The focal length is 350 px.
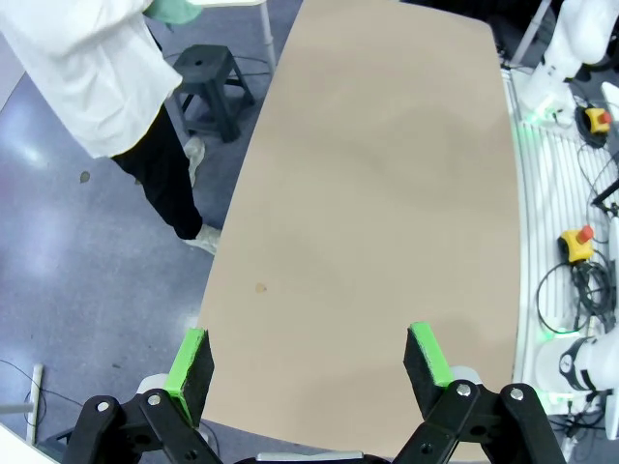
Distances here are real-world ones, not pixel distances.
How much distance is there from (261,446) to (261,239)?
3.636 feet

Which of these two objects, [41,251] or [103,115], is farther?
[41,251]

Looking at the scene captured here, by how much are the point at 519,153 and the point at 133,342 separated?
1.723 m

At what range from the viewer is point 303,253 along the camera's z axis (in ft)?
2.127

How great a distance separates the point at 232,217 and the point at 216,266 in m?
0.101

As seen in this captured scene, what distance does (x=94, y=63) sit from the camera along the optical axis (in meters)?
0.569

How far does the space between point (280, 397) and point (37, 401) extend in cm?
170.2

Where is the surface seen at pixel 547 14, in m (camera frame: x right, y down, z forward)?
(2.118, -1.971, 2.106)

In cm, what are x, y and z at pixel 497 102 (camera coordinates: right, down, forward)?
(48.5, -34.6, 76.1)

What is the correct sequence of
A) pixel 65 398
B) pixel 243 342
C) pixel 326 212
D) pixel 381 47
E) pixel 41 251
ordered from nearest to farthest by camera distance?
pixel 243 342, pixel 326 212, pixel 381 47, pixel 65 398, pixel 41 251

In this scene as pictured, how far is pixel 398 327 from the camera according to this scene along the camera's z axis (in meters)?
0.596

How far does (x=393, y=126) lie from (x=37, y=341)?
200.6cm

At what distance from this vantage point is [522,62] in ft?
6.311

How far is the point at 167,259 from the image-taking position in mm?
1598

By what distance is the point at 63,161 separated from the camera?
1827 millimetres

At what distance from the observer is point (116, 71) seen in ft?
2.082

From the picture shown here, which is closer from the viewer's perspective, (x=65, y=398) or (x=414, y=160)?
(x=414, y=160)

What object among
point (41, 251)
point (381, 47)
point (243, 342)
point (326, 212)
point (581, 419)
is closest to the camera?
point (243, 342)

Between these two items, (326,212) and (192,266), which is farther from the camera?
(192,266)

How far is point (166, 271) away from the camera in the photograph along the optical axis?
1580 millimetres

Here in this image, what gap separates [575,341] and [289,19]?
245.9 cm

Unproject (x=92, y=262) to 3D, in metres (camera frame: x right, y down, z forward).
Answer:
(-1.134, 0.129, 1.604)

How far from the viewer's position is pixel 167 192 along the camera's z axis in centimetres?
109.1
